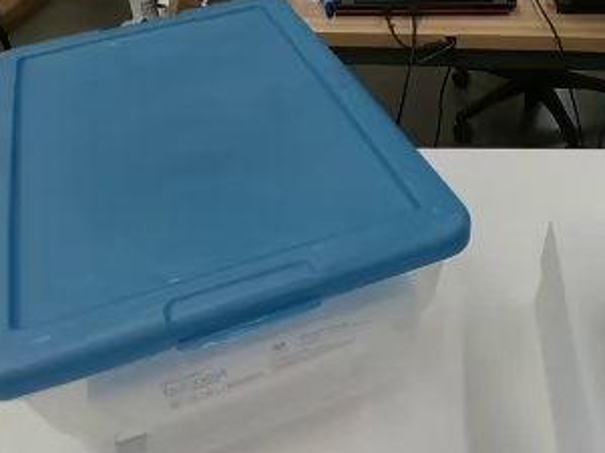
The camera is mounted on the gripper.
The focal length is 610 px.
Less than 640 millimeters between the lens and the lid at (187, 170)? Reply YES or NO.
YES.
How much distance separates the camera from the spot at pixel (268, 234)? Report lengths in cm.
39.5
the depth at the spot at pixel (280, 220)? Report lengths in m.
0.404
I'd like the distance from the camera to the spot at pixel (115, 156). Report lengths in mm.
470
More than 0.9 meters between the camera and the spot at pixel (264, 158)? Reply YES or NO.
NO.
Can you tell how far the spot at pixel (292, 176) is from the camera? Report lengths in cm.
43.7
